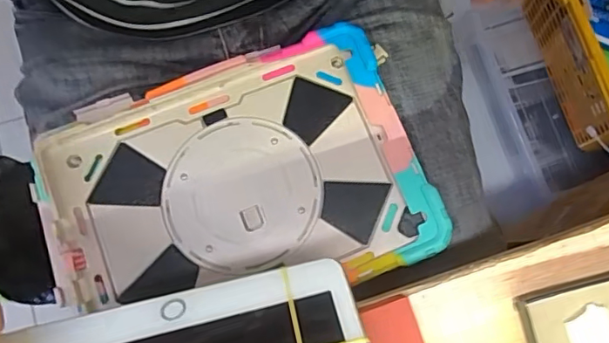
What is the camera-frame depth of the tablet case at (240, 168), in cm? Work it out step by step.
Opposite edges: (48, 251), (406, 131)
Actual span across the view: about 27.4 cm
Span in pixels = sqrt((406 - 48)^2 + (251 - 131)^2) = 378 px
Focal length: about 530 px
Depth = focal length * actual span / span in pixels = 530 * 27.4 / 378 = 38.4 cm
